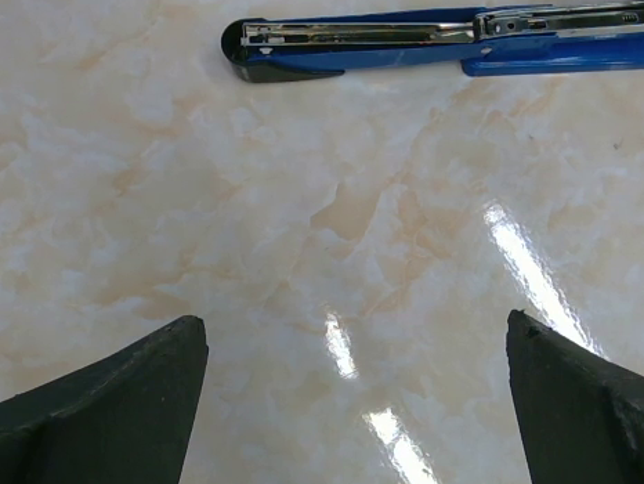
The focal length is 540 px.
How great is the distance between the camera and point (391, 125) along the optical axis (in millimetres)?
315

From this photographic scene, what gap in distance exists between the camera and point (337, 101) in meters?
0.316

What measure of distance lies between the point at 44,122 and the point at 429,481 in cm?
28.9

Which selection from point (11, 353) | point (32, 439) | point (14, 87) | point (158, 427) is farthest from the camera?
point (14, 87)

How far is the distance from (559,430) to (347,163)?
0.224m

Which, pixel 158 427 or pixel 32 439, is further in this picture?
pixel 158 427

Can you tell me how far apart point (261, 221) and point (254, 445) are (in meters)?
0.120

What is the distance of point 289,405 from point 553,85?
0.244 meters

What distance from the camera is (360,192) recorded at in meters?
0.308

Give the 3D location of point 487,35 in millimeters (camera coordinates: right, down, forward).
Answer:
(92, -115, 298)

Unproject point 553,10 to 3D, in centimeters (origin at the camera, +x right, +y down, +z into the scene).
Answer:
(13.1, -13.1, 30.0)

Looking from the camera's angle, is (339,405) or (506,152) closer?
(339,405)

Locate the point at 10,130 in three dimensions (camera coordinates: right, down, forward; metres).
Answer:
(-0.171, -0.061, 0.306)

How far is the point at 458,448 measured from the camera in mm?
286

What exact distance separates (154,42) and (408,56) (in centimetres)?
14.6

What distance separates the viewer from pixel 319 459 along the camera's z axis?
11.15 inches

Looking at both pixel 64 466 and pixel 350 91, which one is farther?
pixel 350 91

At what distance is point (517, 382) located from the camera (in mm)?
134

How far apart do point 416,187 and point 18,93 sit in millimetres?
229

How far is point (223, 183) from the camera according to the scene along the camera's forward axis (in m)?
0.306

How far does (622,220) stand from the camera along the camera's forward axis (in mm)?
311

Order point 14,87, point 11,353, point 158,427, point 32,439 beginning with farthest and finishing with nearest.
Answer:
point 14,87
point 11,353
point 158,427
point 32,439

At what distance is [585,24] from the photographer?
0.298 m
